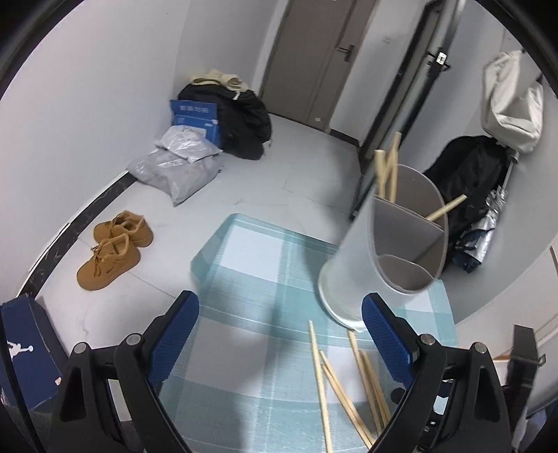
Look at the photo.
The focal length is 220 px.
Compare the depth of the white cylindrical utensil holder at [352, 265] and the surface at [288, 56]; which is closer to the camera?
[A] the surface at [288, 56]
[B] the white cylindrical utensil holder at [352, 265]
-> [B] the white cylindrical utensil holder at [352, 265]
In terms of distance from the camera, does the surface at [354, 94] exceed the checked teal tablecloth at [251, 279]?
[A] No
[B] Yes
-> [B] Yes
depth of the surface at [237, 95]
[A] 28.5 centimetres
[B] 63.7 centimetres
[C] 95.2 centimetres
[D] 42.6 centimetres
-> [C] 95.2 centimetres
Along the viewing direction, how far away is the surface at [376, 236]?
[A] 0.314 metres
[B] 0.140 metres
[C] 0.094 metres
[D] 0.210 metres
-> [D] 0.210 metres
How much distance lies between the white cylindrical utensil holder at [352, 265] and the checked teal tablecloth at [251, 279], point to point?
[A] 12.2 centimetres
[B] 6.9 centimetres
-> [A] 12.2 centimetres
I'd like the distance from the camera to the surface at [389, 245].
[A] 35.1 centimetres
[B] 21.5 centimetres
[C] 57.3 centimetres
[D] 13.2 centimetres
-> [B] 21.5 centimetres
